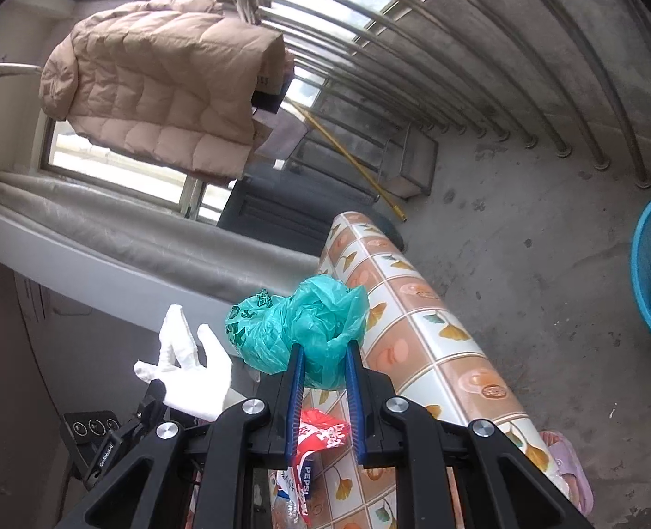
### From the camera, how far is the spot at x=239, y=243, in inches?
roughly 42.0 inches

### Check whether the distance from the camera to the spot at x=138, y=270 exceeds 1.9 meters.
no

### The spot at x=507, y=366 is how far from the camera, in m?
roughly 0.604 meters

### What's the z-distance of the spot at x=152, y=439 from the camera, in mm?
roughly 57 millimeters

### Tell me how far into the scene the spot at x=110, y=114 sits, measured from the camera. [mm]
roughly 686 millimeters

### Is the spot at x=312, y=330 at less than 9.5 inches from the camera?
yes

